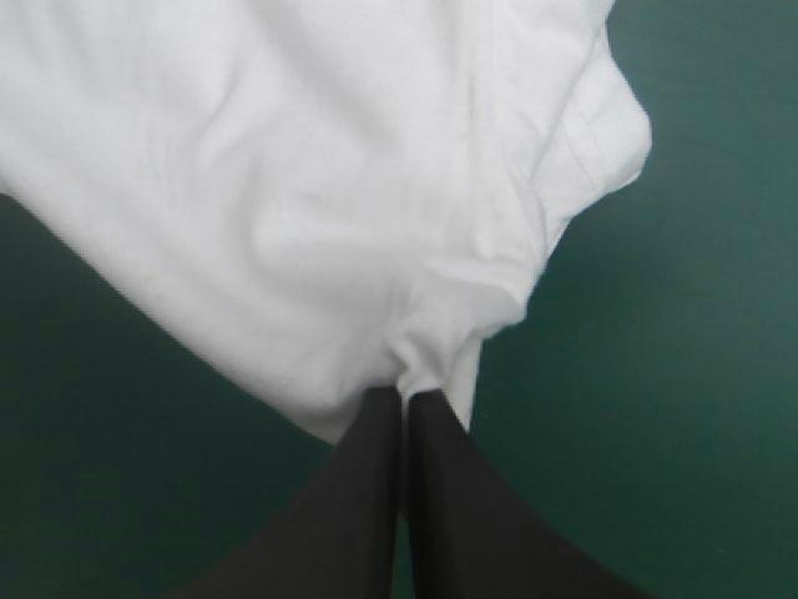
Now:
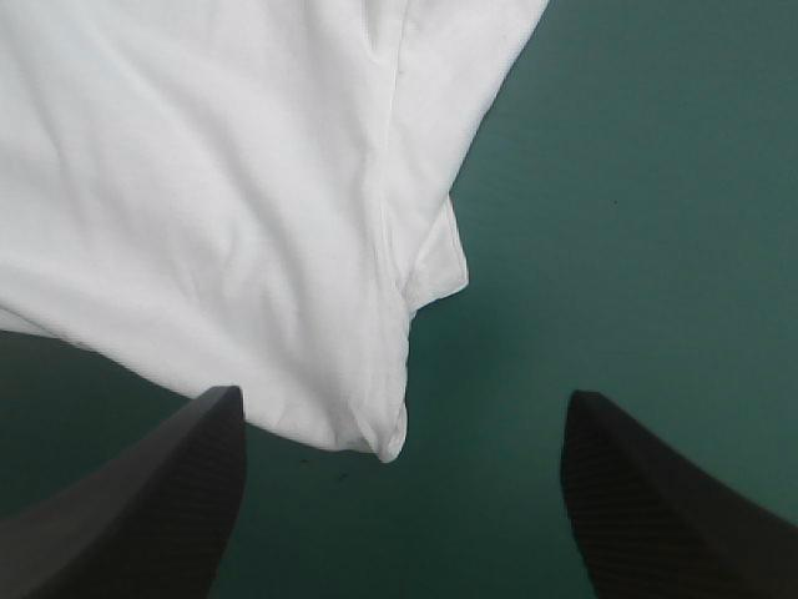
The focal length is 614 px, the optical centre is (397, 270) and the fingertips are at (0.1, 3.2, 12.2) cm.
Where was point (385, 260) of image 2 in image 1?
[493, 109]
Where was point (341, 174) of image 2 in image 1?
out of view
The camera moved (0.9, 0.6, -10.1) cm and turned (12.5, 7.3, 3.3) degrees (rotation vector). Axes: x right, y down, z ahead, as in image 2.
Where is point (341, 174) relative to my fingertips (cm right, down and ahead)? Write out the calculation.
In image 1: out of view, so can't triangulate
Estimated depth ≈ 27.5 cm
Right of the camera = (x − centre x) × depth ÷ focal length = (341 − 397) × 27.5 ÷ 614 = -2.5 cm
Down from the camera = (y − centre y) × depth ÷ focal length = (174 − 270) × 27.5 ÷ 614 = -4.3 cm
From the fingertips = (right, down, depth) − fingertips = (-2.5, -4.3, 27.5) − (0.1, 3.2, 12.2) = (-2.6, -7.5, 15.3) cm
If I closed now, would that point be between the fingertips? no
